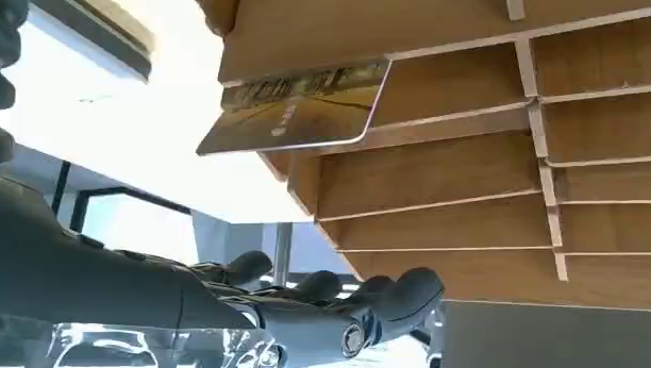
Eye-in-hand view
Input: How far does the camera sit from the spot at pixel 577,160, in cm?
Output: 15
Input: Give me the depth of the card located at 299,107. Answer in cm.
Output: 14
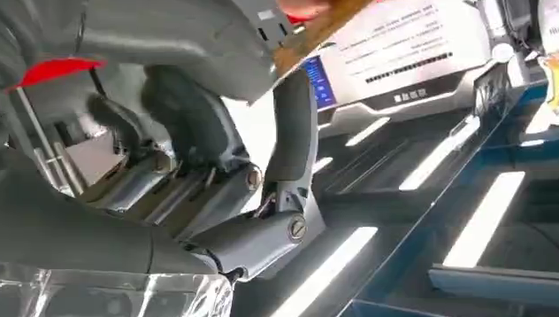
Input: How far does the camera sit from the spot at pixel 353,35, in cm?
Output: 950
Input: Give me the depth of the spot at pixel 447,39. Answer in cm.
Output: 854
